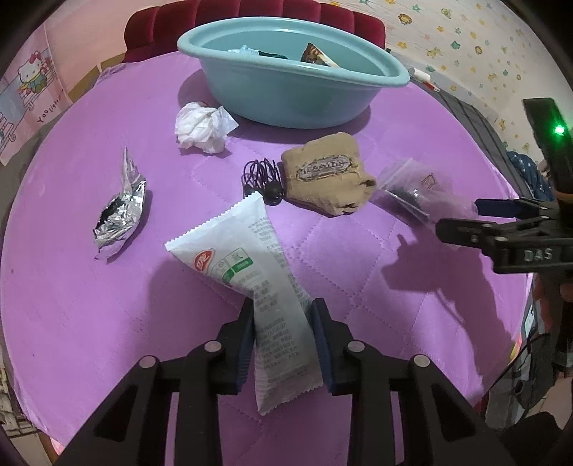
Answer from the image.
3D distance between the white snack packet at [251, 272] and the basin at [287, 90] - 15 cm
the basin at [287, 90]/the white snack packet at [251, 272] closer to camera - the white snack packet
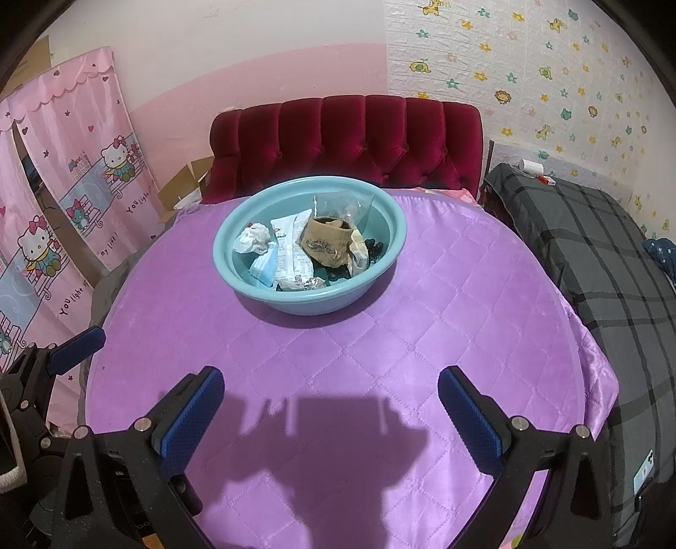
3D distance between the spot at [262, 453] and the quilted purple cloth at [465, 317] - 32 cm
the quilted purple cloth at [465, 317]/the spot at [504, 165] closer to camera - the quilted purple cloth at [465, 317]
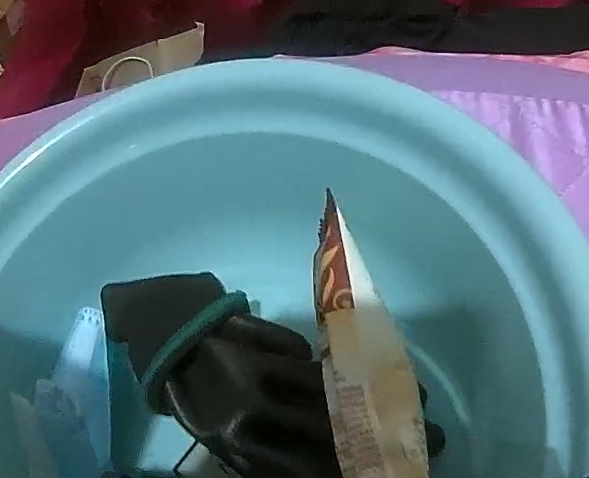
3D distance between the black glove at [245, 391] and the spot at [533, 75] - 27 cm
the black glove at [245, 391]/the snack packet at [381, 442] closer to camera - the snack packet
